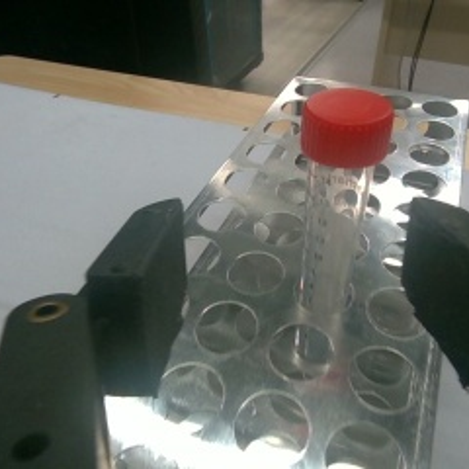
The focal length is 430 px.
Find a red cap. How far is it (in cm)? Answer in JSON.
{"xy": [346, 114], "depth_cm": 9.2}
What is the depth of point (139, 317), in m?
0.074
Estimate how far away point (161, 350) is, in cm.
8.3
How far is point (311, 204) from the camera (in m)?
0.109
